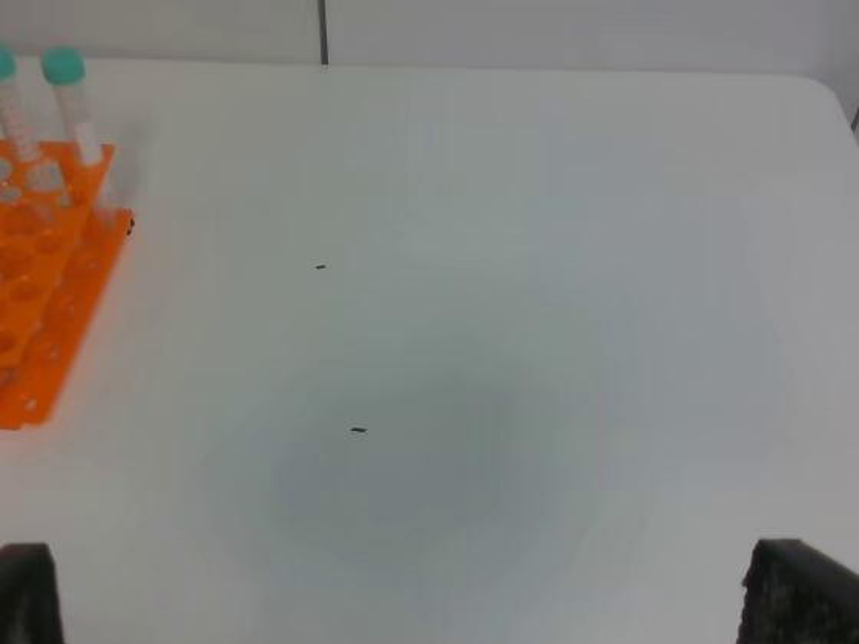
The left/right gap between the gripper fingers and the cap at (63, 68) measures 0.157 metres left.
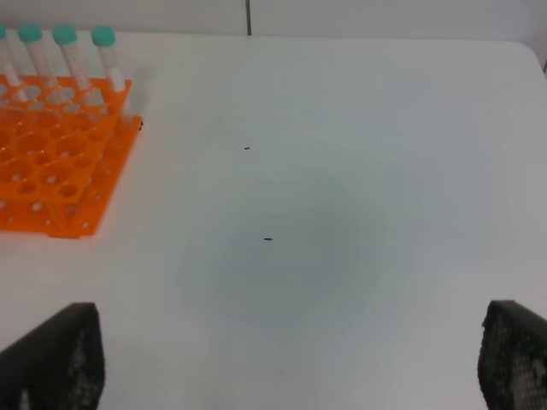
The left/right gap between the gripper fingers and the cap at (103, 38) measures 0.157 metres left.
